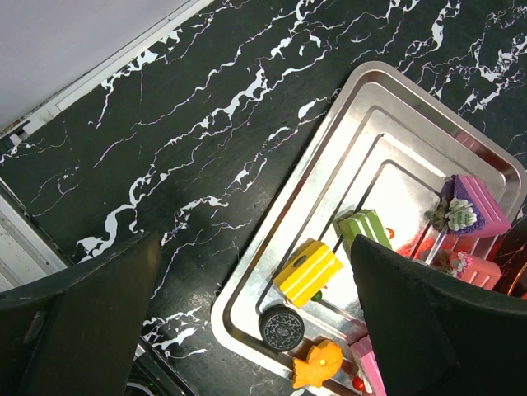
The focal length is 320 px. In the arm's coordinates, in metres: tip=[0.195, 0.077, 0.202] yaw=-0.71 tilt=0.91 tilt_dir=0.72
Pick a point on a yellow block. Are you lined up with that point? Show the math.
Yellow block: pixel (308, 271)
Going straight down, the gripper lands at: (224, 222)
Gap right in the picture ≈ 0.081 m
Gap up in the picture ≈ -0.047 m
Picture right, in the arm's axes = (cos(yaw), sin(yaw)) = (cos(-0.71), sin(-0.71)) = (0.758, -0.652)
Picture up, in the arm's axes = (-sin(yaw), cos(yaw)) = (0.652, 0.758)
Move = gap right × picture right + gap up × picture up = 0.081 × (0.758, -0.652) + (-0.047) × (0.652, 0.758) = (0.031, -0.088) m
Goal = tip + move = (0.195, 0.077) + (0.031, -0.088) = (0.226, -0.011) m
Distance to move = √(0.031² + (-0.088)²) = 0.093 m
Lined up (within 0.02 m)? 0.093 ≥ 0.02, so no
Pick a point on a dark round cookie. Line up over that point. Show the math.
Dark round cookie: pixel (281, 323)
Going straight down, the gripper lands at: (224, 222)
Gap right in the picture ≈ 0.058 m
Gap up in the picture ≈ -0.102 m
Picture right, in the arm's axes = (cos(yaw), sin(yaw)) = (cos(-0.71), sin(-0.71)) = (0.758, -0.652)
Picture up, in the arm's axes = (-sin(yaw), cos(yaw)) = (0.652, 0.758)
Move = gap right × picture right + gap up × picture up = 0.058 × (0.758, -0.652) + (-0.102) × (0.652, 0.758) = (-0.023, -0.115) m
Goal = tip + move = (0.195, 0.077) + (-0.023, -0.115) = (0.172, -0.038) m
Distance to move = √((-0.023)² + (-0.115)²) = 0.117 m
Already lined up (within 0.02 m)? 0.117 ≥ 0.02, so no
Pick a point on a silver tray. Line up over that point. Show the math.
Silver tray: pixel (384, 148)
Going straight down, the gripper lands at: (224, 222)
Gap right in the picture ≈ 0.179 m
Gap up in the picture ≈ 0.084 m
Picture right, in the arm's axes = (cos(yaw), sin(yaw)) = (cos(-0.71), sin(-0.71)) = (0.758, -0.652)
Picture up, in the arm's axes = (-sin(yaw), cos(yaw)) = (0.652, 0.758)
Move = gap right × picture right + gap up × picture up = 0.179 × (0.758, -0.652) + 0.084 × (0.652, 0.758) = (0.190, -0.053) m
Goal = tip + move = (0.195, 0.077) + (0.190, -0.053) = (0.385, 0.024) m
Distance to move = √(0.190² + (-0.053)²) = 0.197 m
Already lined up (within 0.02 m)? 0.197 ≥ 0.02, so no
